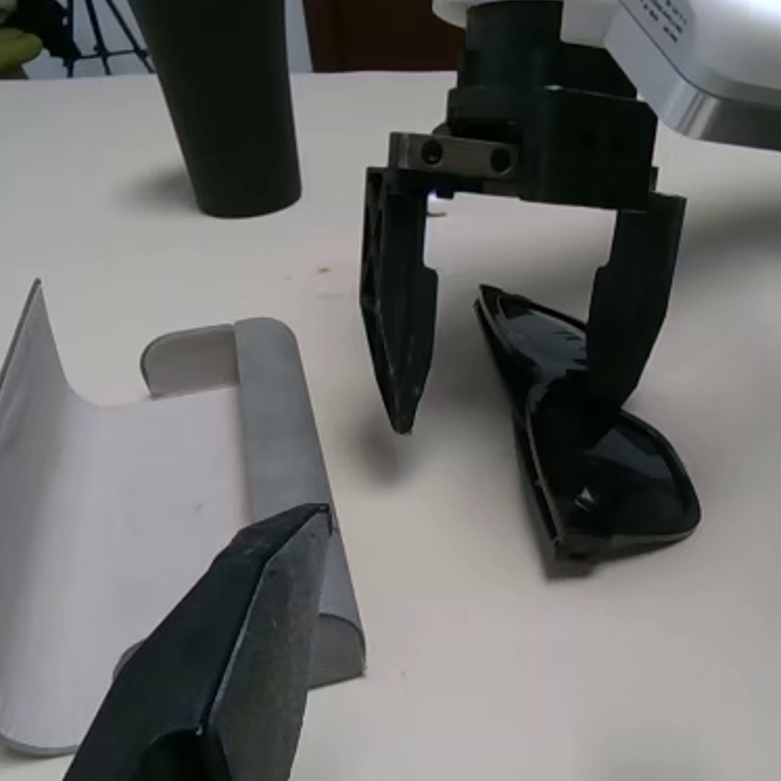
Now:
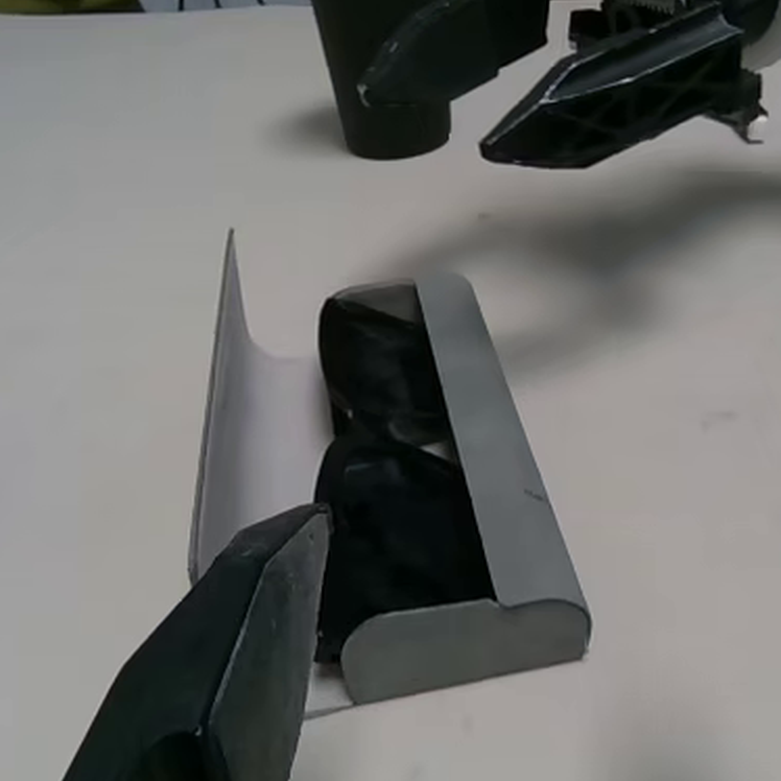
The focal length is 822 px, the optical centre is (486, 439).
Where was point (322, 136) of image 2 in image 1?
[175, 197]
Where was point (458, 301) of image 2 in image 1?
[275, 347]
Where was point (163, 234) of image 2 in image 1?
[1, 291]
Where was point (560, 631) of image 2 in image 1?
[333, 647]
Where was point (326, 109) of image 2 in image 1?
[179, 172]
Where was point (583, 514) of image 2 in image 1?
[380, 542]
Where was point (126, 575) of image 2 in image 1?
out of view
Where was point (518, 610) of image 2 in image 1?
hidden
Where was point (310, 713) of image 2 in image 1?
hidden
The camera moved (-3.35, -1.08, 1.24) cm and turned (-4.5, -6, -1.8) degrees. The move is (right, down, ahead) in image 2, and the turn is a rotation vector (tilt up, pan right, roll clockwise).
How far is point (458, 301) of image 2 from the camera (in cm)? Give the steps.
Same point in image 1: (275, 347)
Lens distortion: small
Without the rotation = (275, 347) rotated by (4.5, 6, 1.8) degrees = (367, 278)
Parallax in x = 367 − 458 = -91 px
Pixels from centre = 367 − 486 = -119 px
Depth = (focal length × move right − pixels from centre × move ahead) / parallax = (822 × (-3.35) − (-119) × 1.24) / (-91) = (-2753.7 − (-147.56)) / (-91) = -2606.14 / (-91) = 28.6 cm
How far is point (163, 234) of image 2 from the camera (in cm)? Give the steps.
Same point in image 1: (1, 291)
Lens distortion: too large to triangulate
Depth by eye ≈ 39.7 cm
